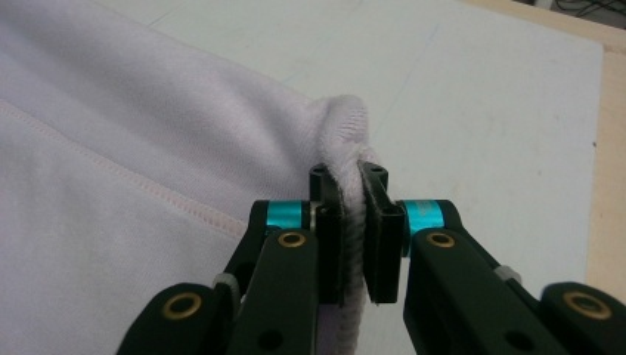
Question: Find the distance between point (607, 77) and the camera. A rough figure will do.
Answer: 27 centimeters

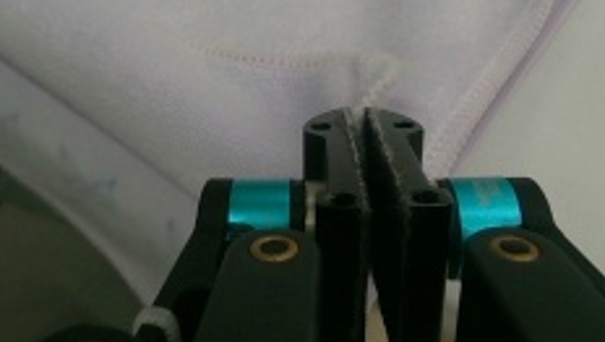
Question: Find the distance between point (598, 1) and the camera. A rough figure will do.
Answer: 19 centimeters

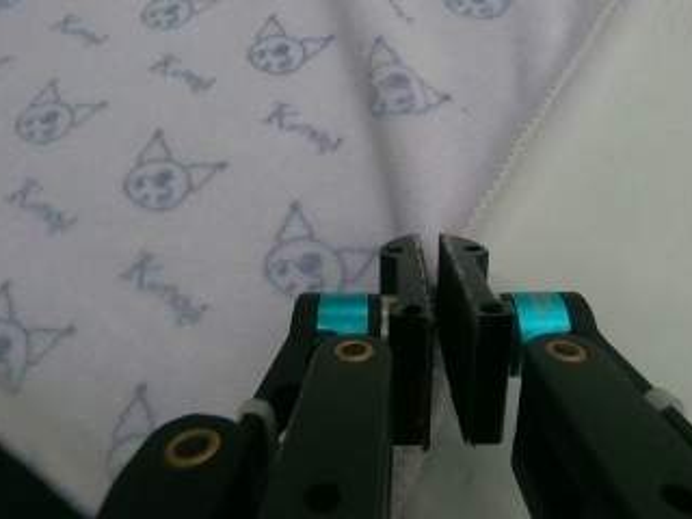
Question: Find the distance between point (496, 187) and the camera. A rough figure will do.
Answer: 11 centimeters

